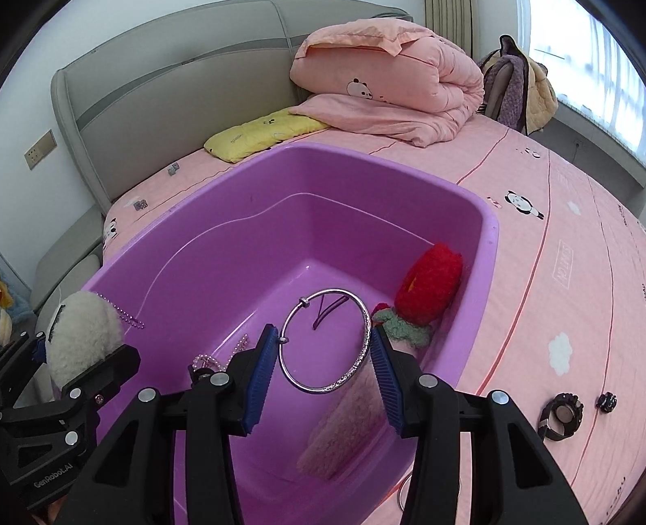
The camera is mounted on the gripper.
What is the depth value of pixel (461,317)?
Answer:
0.114 m.
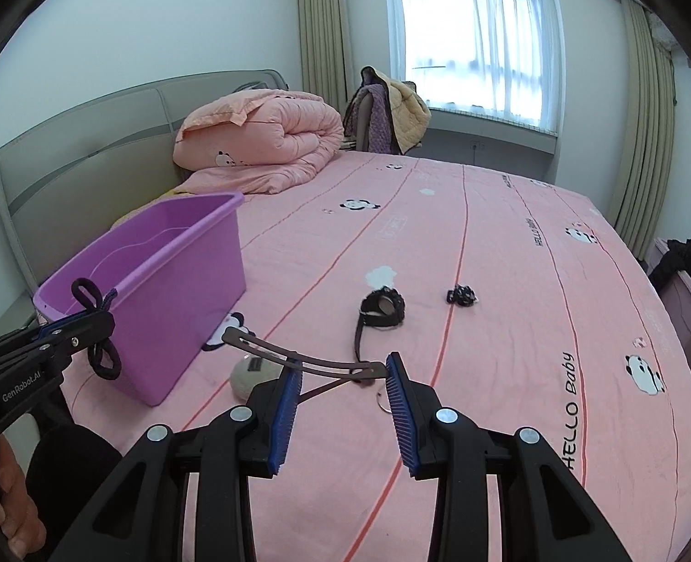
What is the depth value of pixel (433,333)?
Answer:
0.412 m.
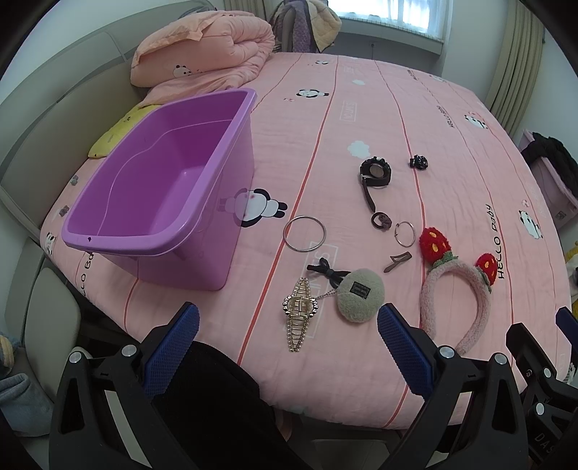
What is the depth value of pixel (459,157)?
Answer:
0.482 m.
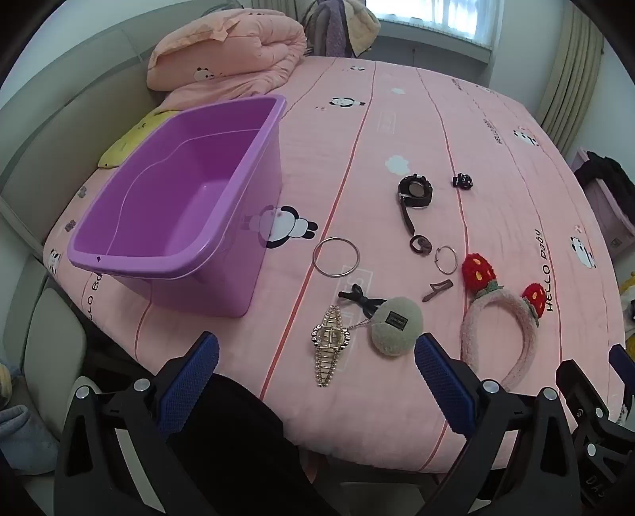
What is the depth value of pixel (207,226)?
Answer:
0.182 m.
